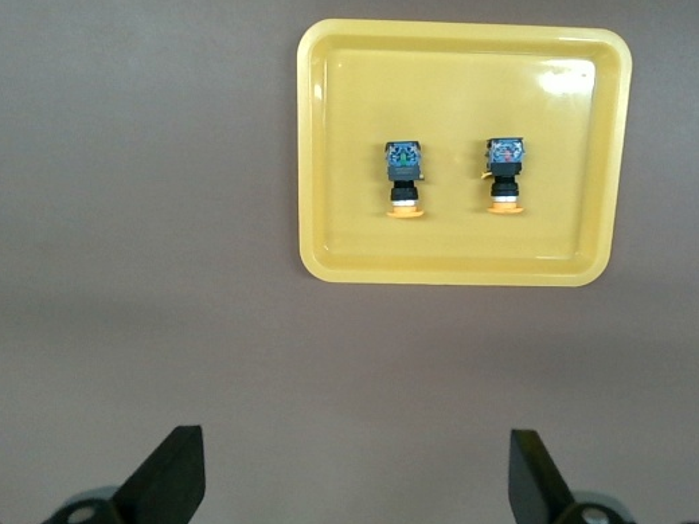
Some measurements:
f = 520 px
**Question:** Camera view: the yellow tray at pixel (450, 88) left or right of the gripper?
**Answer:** Right, that's it.

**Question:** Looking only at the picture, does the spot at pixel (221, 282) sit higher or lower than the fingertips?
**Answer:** In the picture, the spot at pixel (221, 282) appears higher than the fingertips.

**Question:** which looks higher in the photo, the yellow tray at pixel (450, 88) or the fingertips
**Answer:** In the photo, the yellow tray at pixel (450, 88) appears higher than the fingertips.

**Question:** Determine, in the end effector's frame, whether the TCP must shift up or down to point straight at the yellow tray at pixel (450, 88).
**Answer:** It's up.

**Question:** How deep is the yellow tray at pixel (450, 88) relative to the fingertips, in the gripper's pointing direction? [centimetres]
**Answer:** It's 40.3 centimetres.

